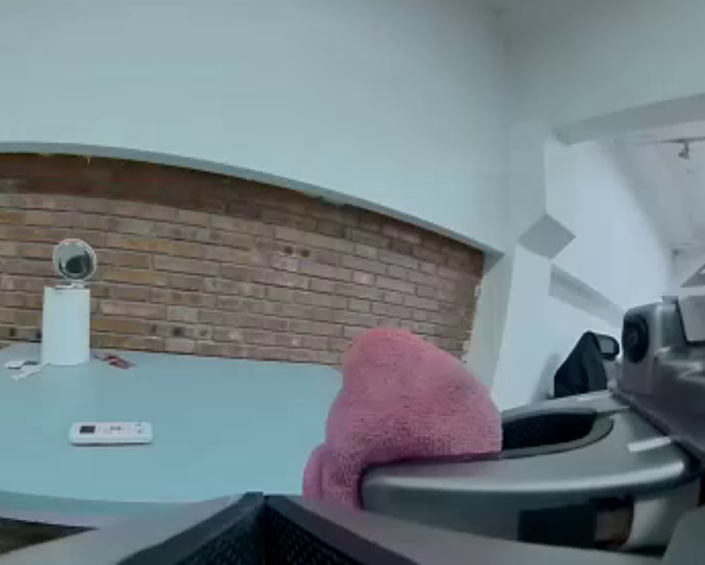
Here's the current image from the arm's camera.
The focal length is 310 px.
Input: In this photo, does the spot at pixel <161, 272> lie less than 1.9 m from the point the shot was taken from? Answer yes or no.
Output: yes
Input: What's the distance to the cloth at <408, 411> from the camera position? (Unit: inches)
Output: I'd estimate 4.3 in.
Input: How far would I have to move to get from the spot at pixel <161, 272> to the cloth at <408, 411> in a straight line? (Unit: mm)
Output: Around 1048 mm.
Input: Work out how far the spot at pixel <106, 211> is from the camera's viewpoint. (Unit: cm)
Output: I'd say 82.6 cm.
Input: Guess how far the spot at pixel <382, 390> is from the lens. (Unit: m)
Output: Depth: 0.120 m.
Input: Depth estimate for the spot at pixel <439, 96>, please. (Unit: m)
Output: About 1.435 m.
